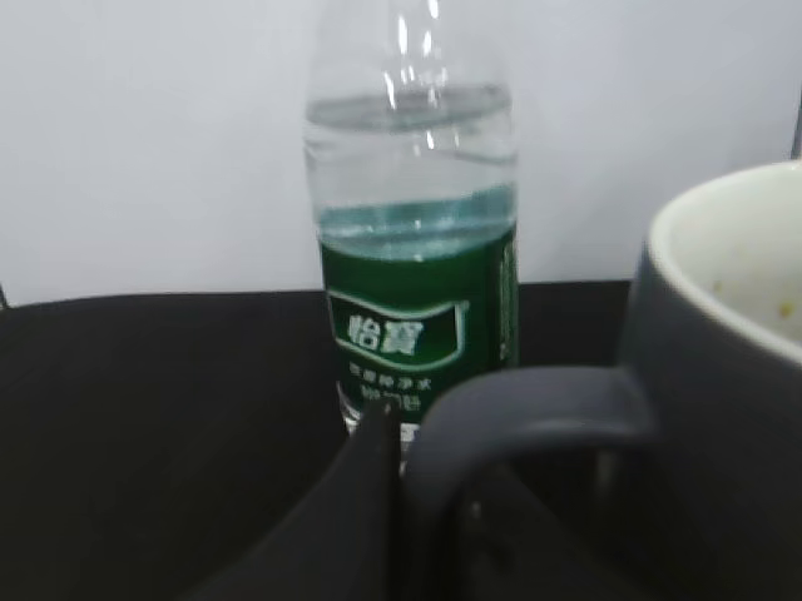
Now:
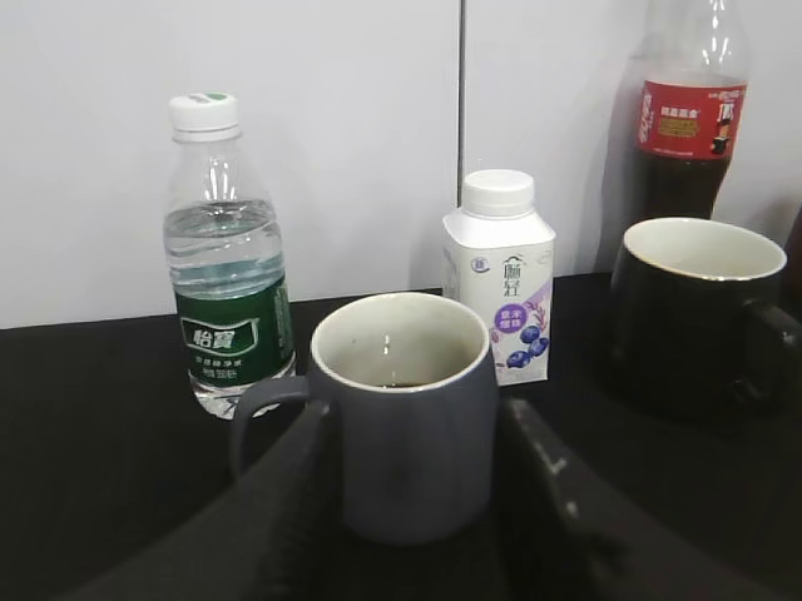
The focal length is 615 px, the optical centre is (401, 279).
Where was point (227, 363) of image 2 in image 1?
[405, 383]
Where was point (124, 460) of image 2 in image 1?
[220, 540]
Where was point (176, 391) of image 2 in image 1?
[318, 414]
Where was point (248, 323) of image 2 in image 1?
[449, 311]
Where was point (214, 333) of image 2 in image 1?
[386, 325]
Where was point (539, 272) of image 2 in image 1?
out of view
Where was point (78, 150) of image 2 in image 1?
[207, 43]
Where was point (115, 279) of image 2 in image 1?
[254, 238]
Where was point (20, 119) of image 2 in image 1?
out of view
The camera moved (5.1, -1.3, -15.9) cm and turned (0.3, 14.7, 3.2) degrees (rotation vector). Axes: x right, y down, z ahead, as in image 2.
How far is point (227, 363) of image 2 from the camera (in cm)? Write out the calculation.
Same point in image 1: (405, 383)
Lens distortion: small
With the camera's turn undone = (405, 383) rotated by (-0.3, -14.7, -3.2) degrees = (250, 394)
Disparity in y = 394 - 363 = 31 px
Pixels from centre = 394 - 279 = 115 px
Depth = (focal length * move down - pixels from centre * move ahead) / disparity = (615 * (-1.3) - 115 * (-15.9)) / 31 = (-799.5 - (-1828.5)) / 31 = 1029 / 31 = 33.2 cm
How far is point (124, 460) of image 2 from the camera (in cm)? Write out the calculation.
Same point in image 1: (220, 540)
Lens distortion: small
With the camera's turn undone = (220, 540) rotated by (-0.3, -14.7, -3.2) degrees = (47, 590)
Disparity in y = 590 - 460 = 130 px
Pixels from centre = 590 - 279 = 311 px
Depth = (focal length * move down - pixels from centre * move ahead) / disparity = (615 * (-1.3) - 311 * (-15.9)) / 130 = (-799.5 - (-4944.9)) / 130 = 4145.4 / 130 = 31.9 cm
